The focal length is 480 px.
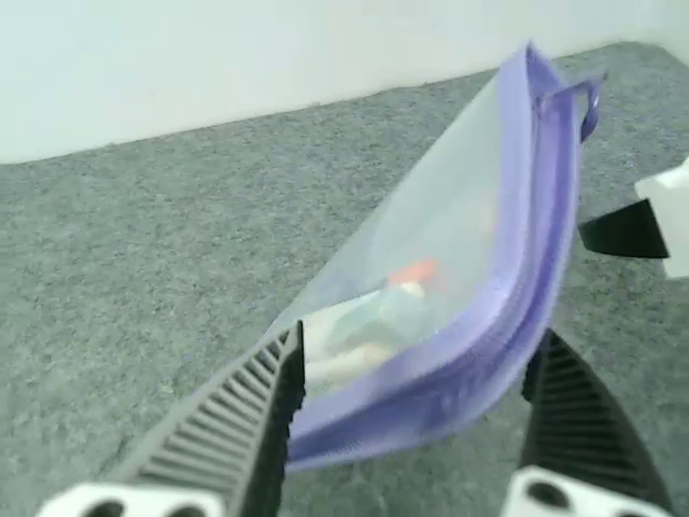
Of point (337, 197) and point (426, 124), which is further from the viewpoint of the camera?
point (426, 124)

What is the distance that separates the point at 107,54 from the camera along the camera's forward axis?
1.361 ft

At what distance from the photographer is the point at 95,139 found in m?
0.454

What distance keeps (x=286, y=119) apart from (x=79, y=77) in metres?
0.191

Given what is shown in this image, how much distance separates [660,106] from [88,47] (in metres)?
0.589

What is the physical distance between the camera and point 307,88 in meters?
0.518

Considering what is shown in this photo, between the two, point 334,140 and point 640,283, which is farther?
point 334,140

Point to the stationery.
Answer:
(398, 307)

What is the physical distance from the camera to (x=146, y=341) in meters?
0.310

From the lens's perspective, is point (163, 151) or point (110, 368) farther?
point (163, 151)

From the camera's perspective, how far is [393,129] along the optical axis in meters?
0.500

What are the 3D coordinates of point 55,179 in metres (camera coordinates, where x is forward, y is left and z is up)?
(0.423, 0.249, 0.069)

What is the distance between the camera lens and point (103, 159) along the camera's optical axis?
0.445m

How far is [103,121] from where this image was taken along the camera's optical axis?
0.447 m

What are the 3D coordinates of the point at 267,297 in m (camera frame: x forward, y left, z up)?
(0.339, 0.052, -0.027)

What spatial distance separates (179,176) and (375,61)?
0.818 feet

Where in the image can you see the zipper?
(533,248)

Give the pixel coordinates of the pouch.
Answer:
(452,260)

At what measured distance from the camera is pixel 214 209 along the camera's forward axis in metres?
0.403

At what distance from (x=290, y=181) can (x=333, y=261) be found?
0.357 ft
